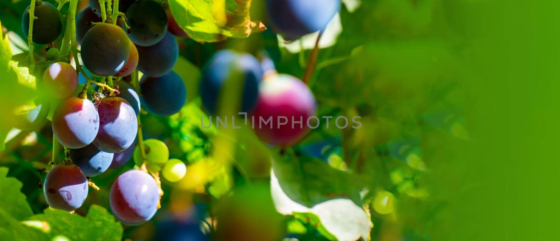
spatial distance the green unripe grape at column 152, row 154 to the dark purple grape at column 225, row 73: 2.6 cm
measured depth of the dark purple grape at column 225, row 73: 13.9 cm
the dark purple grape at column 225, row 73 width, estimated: 1.6 cm
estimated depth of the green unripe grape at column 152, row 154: 13.8 cm
